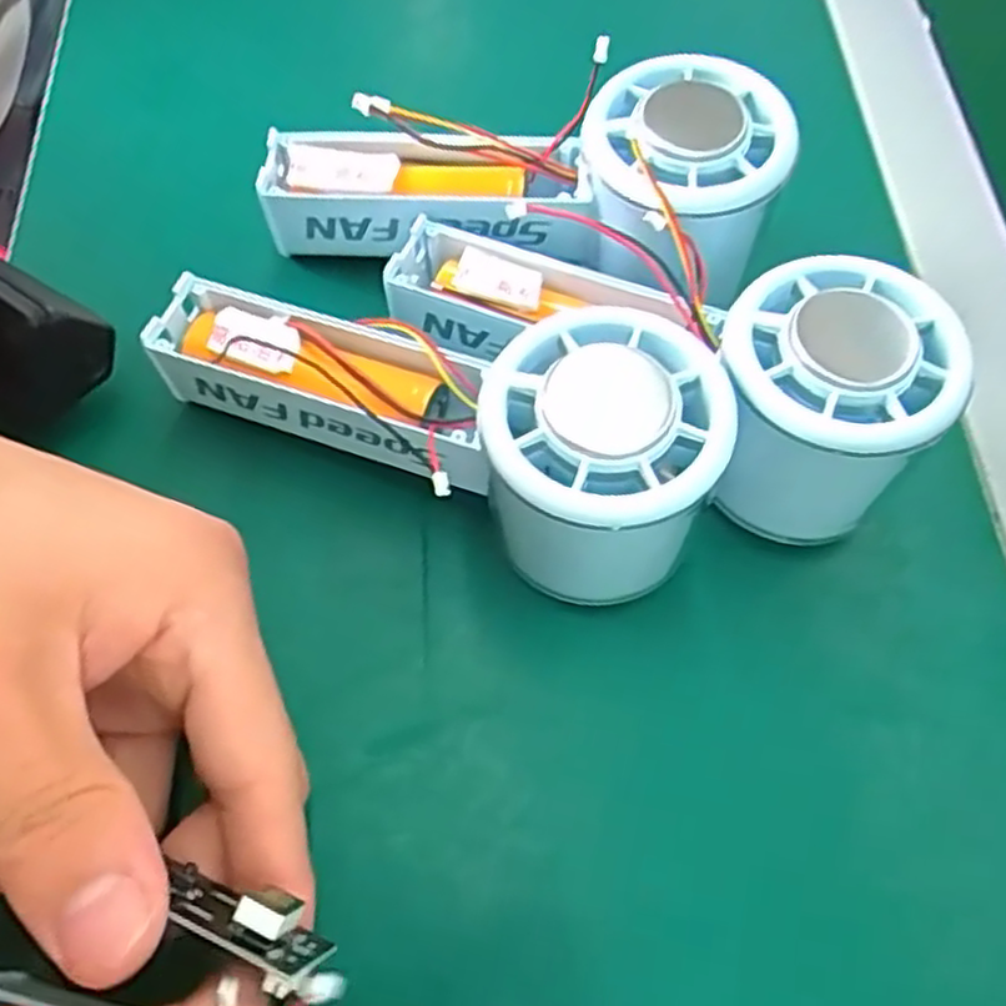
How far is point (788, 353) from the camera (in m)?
0.212
